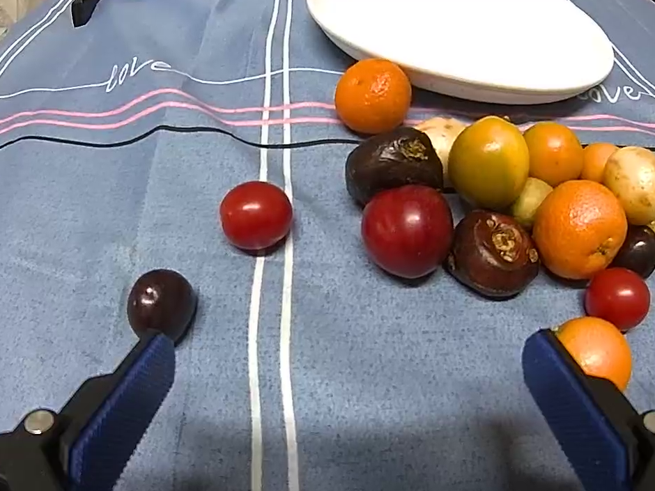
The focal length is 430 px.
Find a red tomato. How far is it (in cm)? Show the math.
Position in the image: (256, 212)
Opposite edges: (221, 224), (291, 206)
Size in pixels = √((291 - 221)² + (224 - 206)²) = 72 px
Physical size ≈ 3.2 cm
Depth = focal length × physical size / size in pixels = 430 × 3.2 / 72 = 19.1 cm
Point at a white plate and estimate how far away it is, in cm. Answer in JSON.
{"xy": [469, 30], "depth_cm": 33.8}
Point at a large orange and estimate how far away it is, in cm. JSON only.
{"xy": [581, 225], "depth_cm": 16.1}
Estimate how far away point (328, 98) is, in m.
0.267
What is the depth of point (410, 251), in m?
0.168
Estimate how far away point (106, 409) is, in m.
0.071
